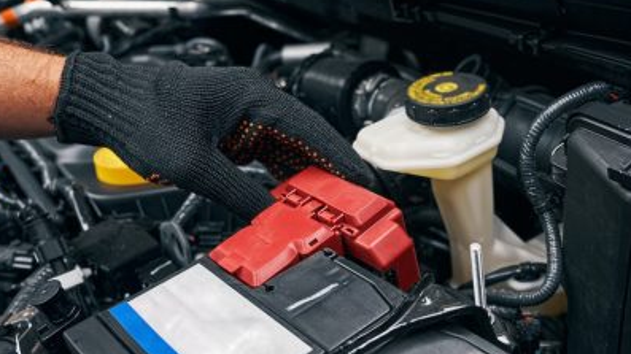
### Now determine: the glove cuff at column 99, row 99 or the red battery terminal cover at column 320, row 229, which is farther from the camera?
glove cuff

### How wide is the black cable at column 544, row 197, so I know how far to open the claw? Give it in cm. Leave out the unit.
1.8

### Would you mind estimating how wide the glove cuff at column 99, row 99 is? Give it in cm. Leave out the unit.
6.9

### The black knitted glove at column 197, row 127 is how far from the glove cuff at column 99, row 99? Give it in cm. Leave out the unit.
6.4

